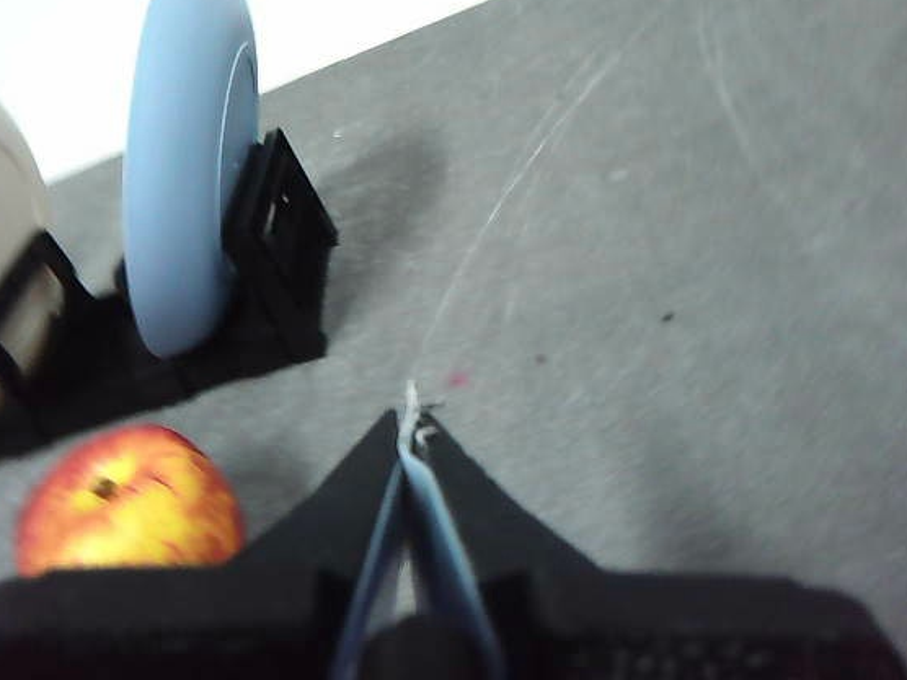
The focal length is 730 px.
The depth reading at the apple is 23.7cm.
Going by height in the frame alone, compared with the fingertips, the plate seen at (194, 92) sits higher.
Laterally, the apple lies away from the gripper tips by 8.7cm left.
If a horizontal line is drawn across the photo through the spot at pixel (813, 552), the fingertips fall above it.
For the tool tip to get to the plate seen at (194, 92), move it 8.5cm left, 3.8cm up and 18.9cm forward.
